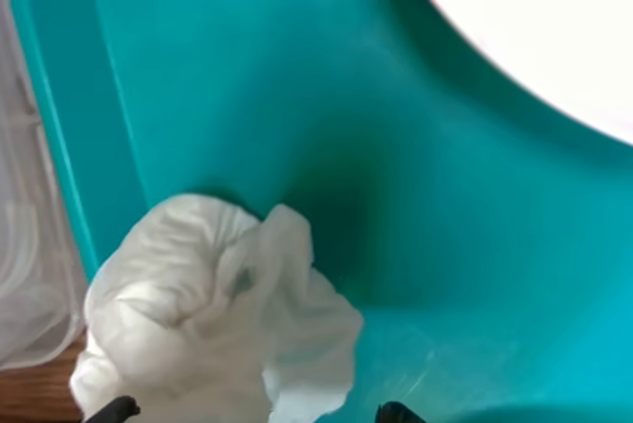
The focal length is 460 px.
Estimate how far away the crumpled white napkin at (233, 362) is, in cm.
10.5
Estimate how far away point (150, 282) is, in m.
0.107
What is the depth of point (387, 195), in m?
0.115
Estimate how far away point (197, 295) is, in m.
0.109
